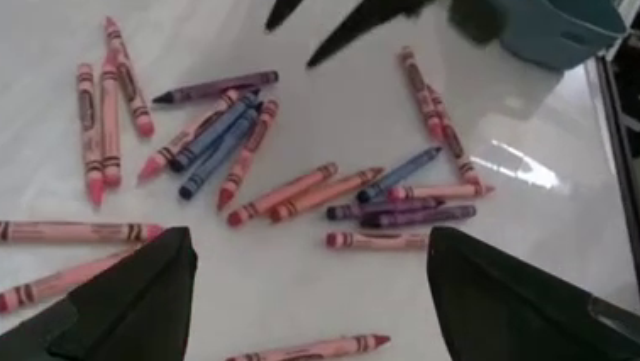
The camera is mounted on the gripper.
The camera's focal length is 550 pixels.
1. Tell me how far the end effector's fingertips are from the purple crayon at (209, 88). Report lengths in mm. A rough figure will do. Number only.
260
2. gripper to the blue crayon at (231, 143): go left or go right?
left
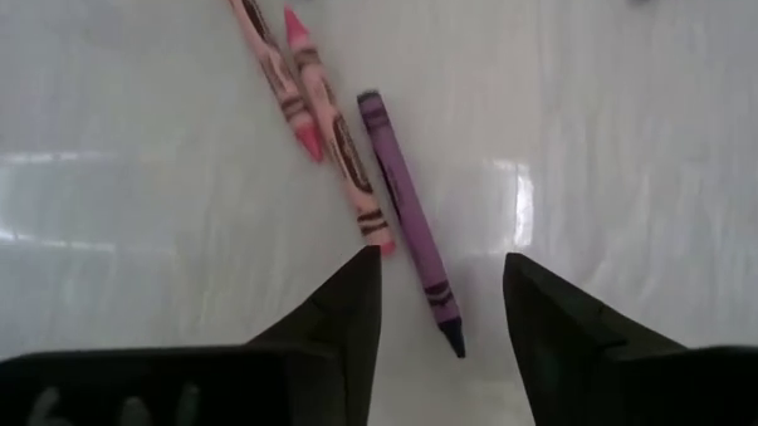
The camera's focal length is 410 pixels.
3. Tell me how far the end effector's fingertips are from the longer crayon at (372, 224). Report lengths in mm. A rough figure will do. Number only.
30
